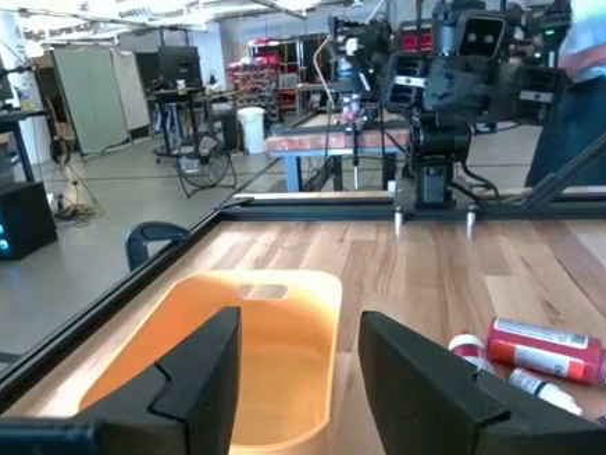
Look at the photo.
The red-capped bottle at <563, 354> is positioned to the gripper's right.
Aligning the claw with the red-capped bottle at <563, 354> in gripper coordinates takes 212 mm right and 129 mm down.
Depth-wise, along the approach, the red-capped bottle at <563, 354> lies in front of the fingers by 197 mm.
